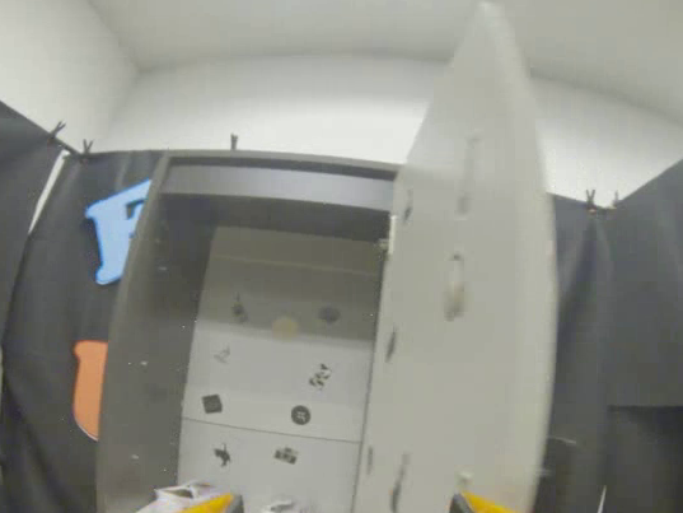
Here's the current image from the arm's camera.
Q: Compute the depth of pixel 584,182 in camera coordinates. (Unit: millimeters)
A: 1321 mm
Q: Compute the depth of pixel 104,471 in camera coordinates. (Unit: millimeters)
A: 411 mm
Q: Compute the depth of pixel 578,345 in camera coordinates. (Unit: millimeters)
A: 1061 mm
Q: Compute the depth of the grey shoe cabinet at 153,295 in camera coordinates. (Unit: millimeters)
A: 601 mm
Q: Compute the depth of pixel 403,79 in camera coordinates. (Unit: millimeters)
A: 1663 mm
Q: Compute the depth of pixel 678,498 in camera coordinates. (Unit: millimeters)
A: 638 mm
